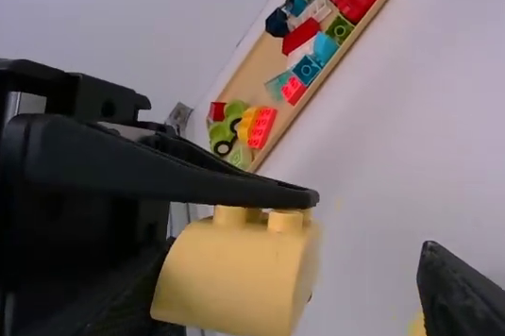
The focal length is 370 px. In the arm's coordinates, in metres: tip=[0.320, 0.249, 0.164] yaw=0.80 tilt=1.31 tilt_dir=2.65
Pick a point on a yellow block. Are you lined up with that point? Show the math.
Yellow block: pixel (236, 276)
Going straight down, the gripper lands at: (294, 263)
Offset right in the image ≈ -0.004 m
Offset up in the image ≈ -0.006 m
Image right, in the arm's axes = (cos(yaw), sin(yaw)) = (cos(0.80), sin(0.80)) = (0.697, 0.717)
Image up, in the arm's axes = (-sin(yaw), cos(yaw)) = (-0.717, 0.697)
Move = offset right · image right + offset up · image up = -0.004 · (0.697, 0.717) + (-0.006) · (-0.717, 0.697) = (0.002, -0.007) m
Target = tip + move = (0.320, 0.249) + (0.002, -0.007) = (0.322, 0.242) m
Distance to move = √(0.002² + (-0.007)²) = 0.007 m
Lined up (within 0.02 m)? 0.007 < 0.02, so yes
